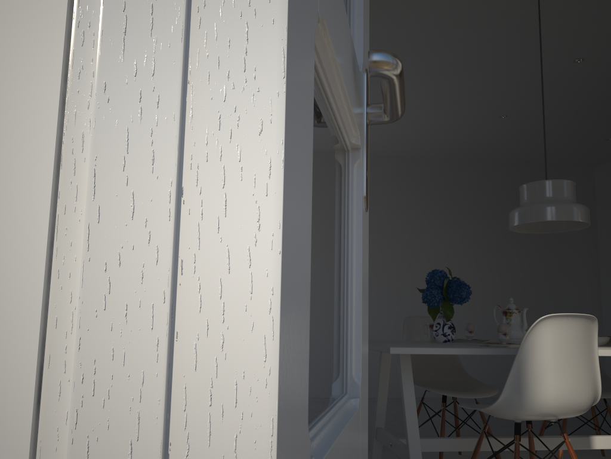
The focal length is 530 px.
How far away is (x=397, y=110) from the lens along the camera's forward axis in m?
0.74

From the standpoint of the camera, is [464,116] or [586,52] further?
[464,116]

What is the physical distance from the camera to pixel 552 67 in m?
3.76

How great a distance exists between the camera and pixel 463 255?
5.75 meters

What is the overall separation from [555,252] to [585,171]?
105cm

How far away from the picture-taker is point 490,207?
587 centimetres

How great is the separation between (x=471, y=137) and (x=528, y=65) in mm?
1463

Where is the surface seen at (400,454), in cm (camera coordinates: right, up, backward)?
(41, -88, -229)

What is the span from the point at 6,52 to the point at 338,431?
0.44m

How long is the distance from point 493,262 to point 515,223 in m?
3.32

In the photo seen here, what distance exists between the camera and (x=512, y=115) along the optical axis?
4616 millimetres

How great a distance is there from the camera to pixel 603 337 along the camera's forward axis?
2.55m

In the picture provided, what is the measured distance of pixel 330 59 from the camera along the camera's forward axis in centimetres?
50

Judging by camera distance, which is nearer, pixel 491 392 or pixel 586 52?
pixel 491 392

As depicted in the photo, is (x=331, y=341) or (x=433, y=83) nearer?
(x=433, y=83)

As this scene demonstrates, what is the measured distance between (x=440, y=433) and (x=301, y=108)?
2.63m

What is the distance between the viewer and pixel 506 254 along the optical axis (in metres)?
5.82

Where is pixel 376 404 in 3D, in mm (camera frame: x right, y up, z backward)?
(357, -774, -2649)

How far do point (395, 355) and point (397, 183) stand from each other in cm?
184

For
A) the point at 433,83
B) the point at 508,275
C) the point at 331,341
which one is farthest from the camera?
the point at 508,275

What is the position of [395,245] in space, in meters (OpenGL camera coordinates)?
(0.96, 0.05, -5.65)

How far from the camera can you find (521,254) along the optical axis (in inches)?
230

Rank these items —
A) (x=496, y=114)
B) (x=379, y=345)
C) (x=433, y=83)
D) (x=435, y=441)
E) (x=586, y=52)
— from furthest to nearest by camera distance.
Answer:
(x=496, y=114) → (x=433, y=83) → (x=586, y=52) → (x=435, y=441) → (x=379, y=345)
